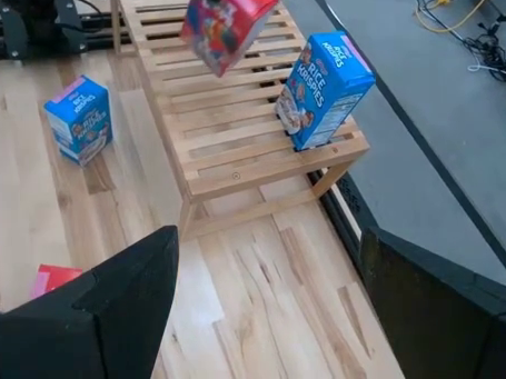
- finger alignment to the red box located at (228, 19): Left by 2 cm / up by 8 cm
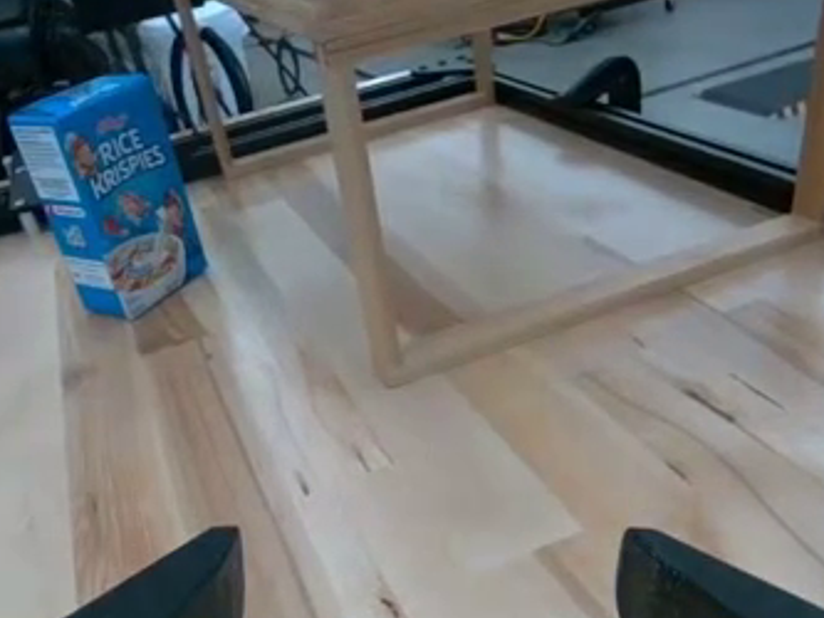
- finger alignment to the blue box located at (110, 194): Left by 15 cm / up by 2 cm
